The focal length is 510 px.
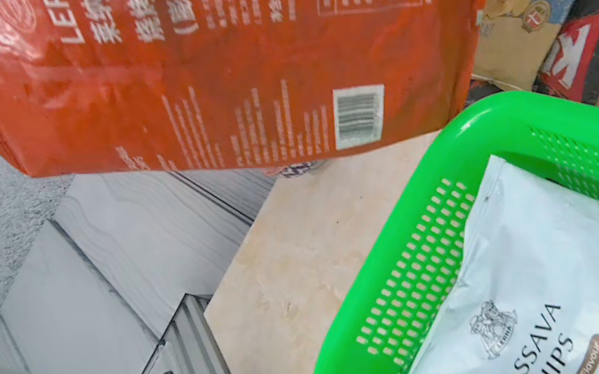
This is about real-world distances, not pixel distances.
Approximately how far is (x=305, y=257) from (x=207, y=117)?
39.1 centimetres

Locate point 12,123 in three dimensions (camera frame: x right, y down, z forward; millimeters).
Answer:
(-118, -27, 255)

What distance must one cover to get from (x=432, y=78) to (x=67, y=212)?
2.130ft

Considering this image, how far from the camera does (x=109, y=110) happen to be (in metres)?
0.25

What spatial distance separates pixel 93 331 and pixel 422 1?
74.2 cm

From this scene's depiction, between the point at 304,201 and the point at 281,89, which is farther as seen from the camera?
the point at 304,201

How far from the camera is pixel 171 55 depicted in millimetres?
232

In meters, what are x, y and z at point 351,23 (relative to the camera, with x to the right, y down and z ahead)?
(0.024, -0.068, 0.225)

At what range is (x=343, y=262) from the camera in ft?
1.83

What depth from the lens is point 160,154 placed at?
0.26 metres

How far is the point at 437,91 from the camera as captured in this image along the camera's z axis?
243 millimetres

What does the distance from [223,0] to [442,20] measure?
9.6cm

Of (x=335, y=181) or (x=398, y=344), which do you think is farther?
(x=335, y=181)

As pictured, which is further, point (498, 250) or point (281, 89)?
point (498, 250)

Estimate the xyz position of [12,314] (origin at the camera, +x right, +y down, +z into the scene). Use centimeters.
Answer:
(-35.5, 14.9, 78.9)

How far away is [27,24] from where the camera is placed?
0.23 metres

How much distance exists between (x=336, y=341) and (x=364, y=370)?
0.03m

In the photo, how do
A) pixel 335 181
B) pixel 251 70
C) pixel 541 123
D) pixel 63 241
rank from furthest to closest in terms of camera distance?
pixel 63 241 → pixel 335 181 → pixel 541 123 → pixel 251 70

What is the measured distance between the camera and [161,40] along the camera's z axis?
0.23m

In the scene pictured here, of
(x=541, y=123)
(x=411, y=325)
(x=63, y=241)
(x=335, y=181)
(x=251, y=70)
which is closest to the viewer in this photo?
(x=251, y=70)

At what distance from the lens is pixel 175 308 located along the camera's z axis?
0.86 metres

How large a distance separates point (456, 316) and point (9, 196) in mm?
619

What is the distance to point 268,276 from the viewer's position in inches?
26.65
